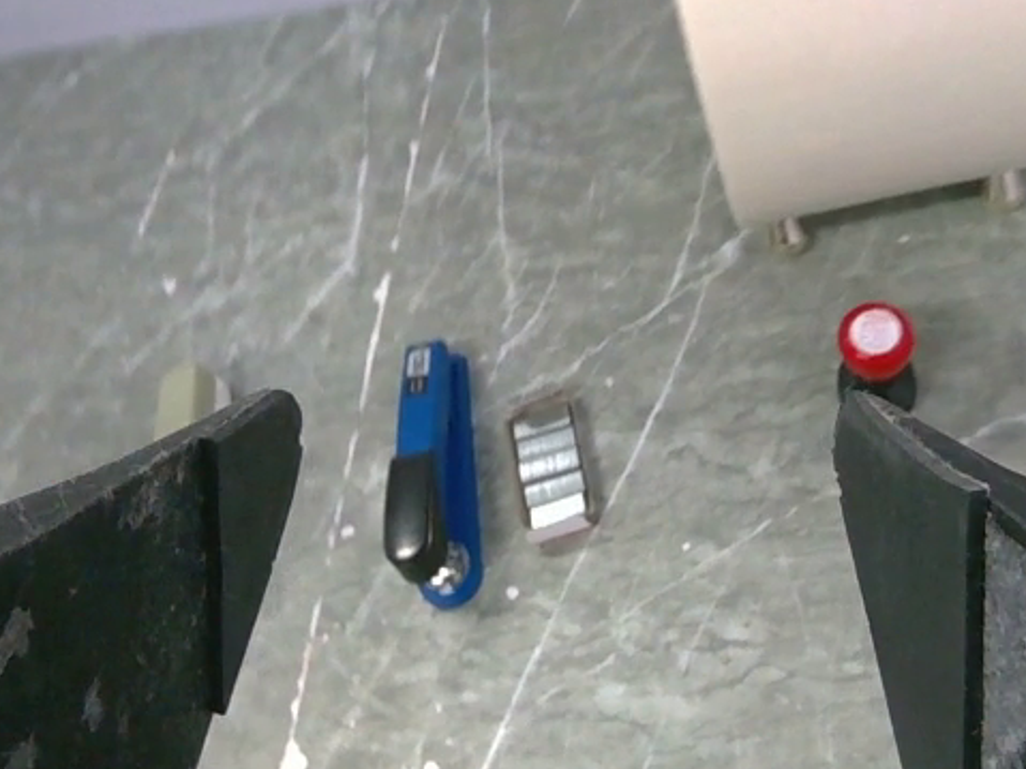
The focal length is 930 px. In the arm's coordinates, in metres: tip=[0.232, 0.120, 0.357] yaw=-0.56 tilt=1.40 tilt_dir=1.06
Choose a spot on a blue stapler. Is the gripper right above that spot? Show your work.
Blue stapler: at (433, 491)
Going straight down, the gripper lands at: (773, 701)
Offset right in the image ≈ -0.164 m
Offset up in the image ≈ 0.101 m
Image right, in the arm's axes = (cos(yaw), sin(yaw)) = (cos(-0.56), sin(-0.56)) = (0.847, -0.531)
Image up, in the arm's axes = (-sin(yaw), cos(yaw)) = (0.531, 0.847)
Move = offset right × image right + offset up × image up = -0.164 × (0.847, -0.531) + 0.101 × (0.531, 0.847) = (-0.085, 0.173) m
Goal = tip + move = (0.232, 0.120) + (-0.085, 0.173) = (0.147, 0.293) m
Length of the move = √((-0.085)² + 0.173²) = 0.193 m
Lined up (within 0.02 m)? 0.193 ≥ 0.02, so no
